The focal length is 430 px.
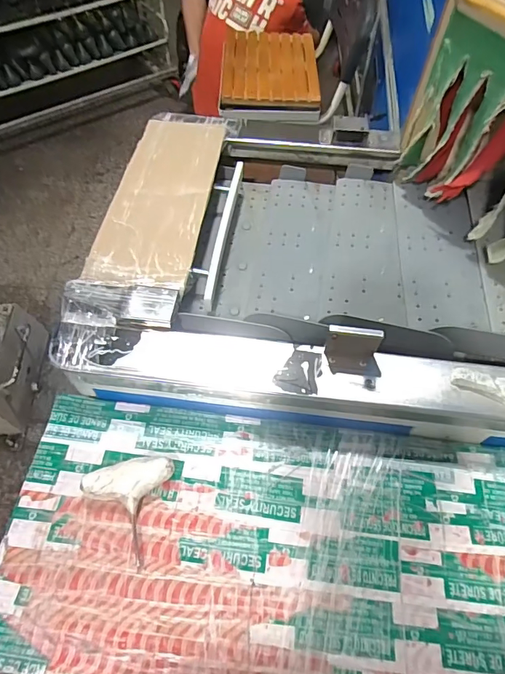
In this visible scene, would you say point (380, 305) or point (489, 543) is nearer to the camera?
point (489, 543)

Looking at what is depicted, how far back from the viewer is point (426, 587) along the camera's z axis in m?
0.501

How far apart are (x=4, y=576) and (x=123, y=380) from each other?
0.264 meters

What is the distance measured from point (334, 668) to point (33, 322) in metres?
1.210

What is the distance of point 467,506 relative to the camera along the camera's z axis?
54.9 cm

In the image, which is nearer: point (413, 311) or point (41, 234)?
point (413, 311)

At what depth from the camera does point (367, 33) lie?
1.027 metres

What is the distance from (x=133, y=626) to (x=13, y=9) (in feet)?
7.536

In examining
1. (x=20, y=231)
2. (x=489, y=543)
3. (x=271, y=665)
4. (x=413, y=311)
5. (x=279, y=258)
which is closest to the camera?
(x=271, y=665)

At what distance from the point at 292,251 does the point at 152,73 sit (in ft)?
6.080

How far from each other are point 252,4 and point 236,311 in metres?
1.333

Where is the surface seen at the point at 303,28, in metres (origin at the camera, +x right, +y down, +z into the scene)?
(0.188, -1.130, 1.584)

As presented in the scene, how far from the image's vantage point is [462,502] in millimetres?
553

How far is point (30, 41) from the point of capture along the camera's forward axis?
5.639 ft

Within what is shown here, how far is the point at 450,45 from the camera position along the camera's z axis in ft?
2.057

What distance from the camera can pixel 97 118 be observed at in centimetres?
205.6

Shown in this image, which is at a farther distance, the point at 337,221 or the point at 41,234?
the point at 41,234

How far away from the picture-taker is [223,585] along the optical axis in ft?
1.661

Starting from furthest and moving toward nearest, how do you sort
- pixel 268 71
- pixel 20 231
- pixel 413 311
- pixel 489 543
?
pixel 20 231 > pixel 268 71 > pixel 413 311 > pixel 489 543

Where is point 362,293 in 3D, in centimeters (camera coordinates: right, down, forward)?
(17.6, -6.9, 69.1)

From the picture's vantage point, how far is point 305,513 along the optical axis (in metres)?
0.547

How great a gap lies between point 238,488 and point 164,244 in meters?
0.380

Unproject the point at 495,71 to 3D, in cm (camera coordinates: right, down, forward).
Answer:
(33.0, -36.0, 58.6)
